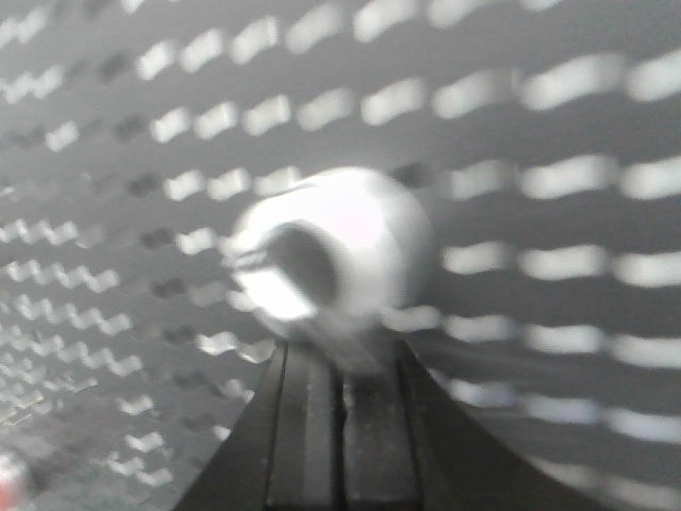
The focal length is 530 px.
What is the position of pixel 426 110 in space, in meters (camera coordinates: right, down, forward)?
(0.018, -0.026, 0.109)

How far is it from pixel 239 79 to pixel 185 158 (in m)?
0.029

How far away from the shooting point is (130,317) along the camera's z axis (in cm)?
17.4

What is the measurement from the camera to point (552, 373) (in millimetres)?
116

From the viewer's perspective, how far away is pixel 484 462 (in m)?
0.068

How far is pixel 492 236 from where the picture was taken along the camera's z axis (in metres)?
0.113

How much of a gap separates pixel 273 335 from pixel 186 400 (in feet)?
0.150

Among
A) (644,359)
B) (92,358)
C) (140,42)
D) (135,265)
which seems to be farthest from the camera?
(92,358)

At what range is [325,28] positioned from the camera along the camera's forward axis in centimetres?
11.4

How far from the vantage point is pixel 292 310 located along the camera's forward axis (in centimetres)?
10.1

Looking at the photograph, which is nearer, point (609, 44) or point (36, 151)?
point (609, 44)

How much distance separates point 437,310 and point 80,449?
0.554 feet

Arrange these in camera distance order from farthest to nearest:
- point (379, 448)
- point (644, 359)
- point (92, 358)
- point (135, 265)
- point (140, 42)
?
point (92, 358) → point (135, 265) → point (140, 42) → point (644, 359) → point (379, 448)

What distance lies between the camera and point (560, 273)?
0.108 meters

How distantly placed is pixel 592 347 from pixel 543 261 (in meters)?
0.021

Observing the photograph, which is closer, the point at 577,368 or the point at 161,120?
the point at 577,368

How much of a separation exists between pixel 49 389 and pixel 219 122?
5.83 inches

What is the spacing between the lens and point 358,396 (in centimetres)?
8.8

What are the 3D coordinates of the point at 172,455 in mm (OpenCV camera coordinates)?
(-58, 76, 185)

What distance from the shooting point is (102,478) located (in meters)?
0.212

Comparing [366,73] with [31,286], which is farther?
[31,286]

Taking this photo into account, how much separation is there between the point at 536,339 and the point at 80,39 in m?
0.142

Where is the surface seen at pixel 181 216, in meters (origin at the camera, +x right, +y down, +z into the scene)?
(-0.045, -0.006, 0.151)
